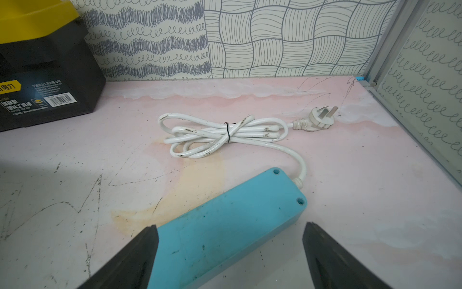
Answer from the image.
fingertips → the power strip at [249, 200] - 66 mm.
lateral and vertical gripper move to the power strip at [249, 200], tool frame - Right by 20 mm, down by 30 mm.
